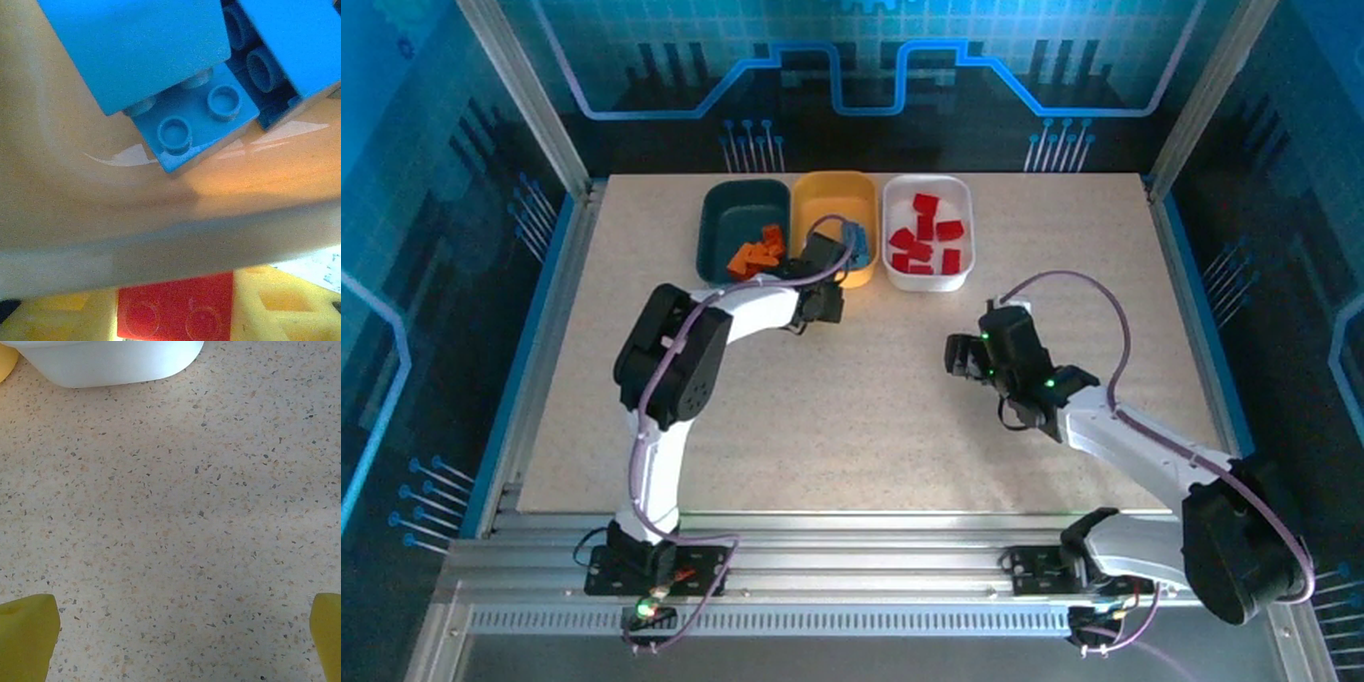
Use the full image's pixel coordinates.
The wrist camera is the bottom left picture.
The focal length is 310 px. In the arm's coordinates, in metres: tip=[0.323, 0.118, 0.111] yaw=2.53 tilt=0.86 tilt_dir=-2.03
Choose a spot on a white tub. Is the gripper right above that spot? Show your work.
White tub: pixel (122, 359)
Spot straight below the gripper: (212, 614)
Gap right in the picture ≈ -0.050 m
Gap up in the picture ≈ 0.164 m
Picture right, in the arm's axes = (cos(yaw), sin(yaw)) = (cos(2.53), sin(2.53)) = (-0.819, 0.574)
Picture up, in the arm's axes = (-sin(yaw), cos(yaw)) = (-0.574, -0.819)
Move = gap right * picture right + gap up * picture up = -0.050 * (-0.819, 0.574) + 0.164 * (-0.574, -0.819) = (-0.053, -0.163) m
Goal = tip + move = (0.323, 0.118) + (-0.053, -0.163) = (0.270, -0.045) m
Distance to move = sqrt((-0.053)^2 + (-0.163)^2) = 0.171 m
Lined up (within 0.02 m)? 0.171 >= 0.02, so no
